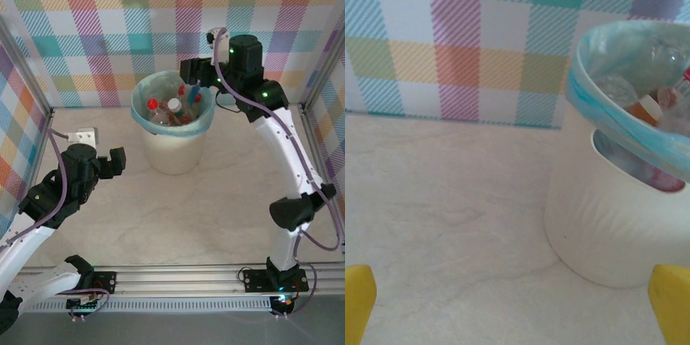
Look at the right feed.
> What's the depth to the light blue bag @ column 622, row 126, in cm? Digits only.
21.8
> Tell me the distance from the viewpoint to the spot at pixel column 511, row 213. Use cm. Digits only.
50.1
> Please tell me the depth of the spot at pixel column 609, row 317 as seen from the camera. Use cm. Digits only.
40.6
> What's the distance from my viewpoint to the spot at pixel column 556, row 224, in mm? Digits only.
405
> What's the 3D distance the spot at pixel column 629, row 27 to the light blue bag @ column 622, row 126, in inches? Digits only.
8.4
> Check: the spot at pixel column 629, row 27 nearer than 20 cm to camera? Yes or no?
no
